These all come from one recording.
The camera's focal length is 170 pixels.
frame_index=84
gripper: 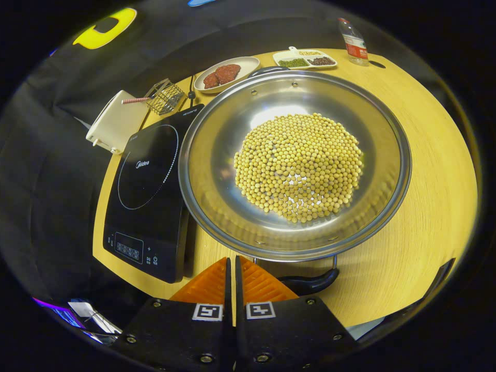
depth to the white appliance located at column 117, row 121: 388 millimetres
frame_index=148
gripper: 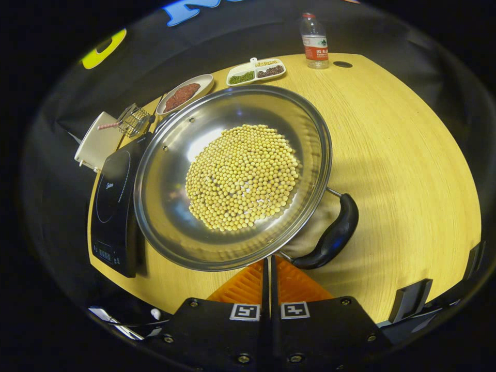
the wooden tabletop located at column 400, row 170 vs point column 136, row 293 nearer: the wooden tabletop located at column 400, row 170
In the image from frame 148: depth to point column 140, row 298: 224 millimetres
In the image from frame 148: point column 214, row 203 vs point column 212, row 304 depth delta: 148 millimetres
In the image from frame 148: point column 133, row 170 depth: 297 millimetres
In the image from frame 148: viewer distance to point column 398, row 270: 115 millimetres
